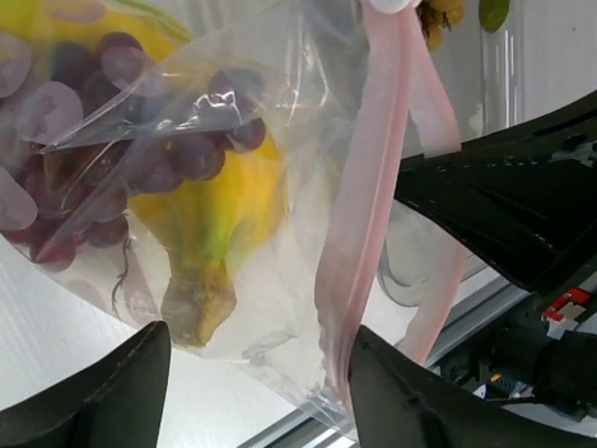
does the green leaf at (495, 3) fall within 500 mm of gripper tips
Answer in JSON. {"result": true}
